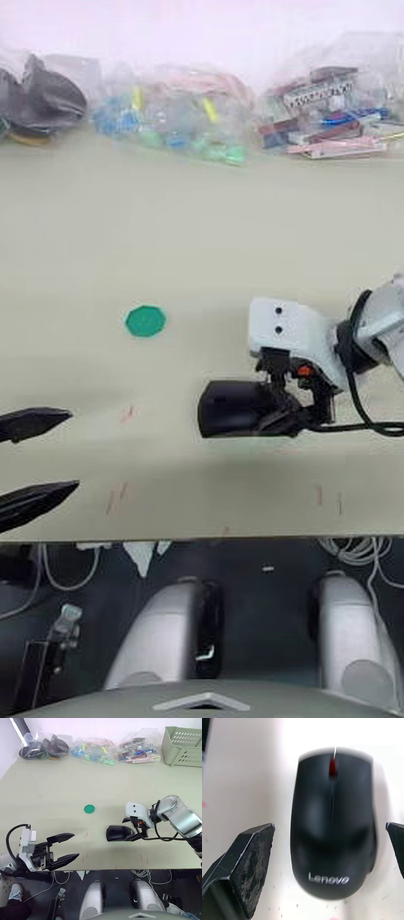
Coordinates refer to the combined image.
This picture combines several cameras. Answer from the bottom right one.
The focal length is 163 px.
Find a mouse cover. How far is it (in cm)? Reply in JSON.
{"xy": [334, 823], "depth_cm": 10.4}
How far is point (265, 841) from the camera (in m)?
0.085
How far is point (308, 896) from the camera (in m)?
0.125
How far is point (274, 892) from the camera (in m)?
0.127
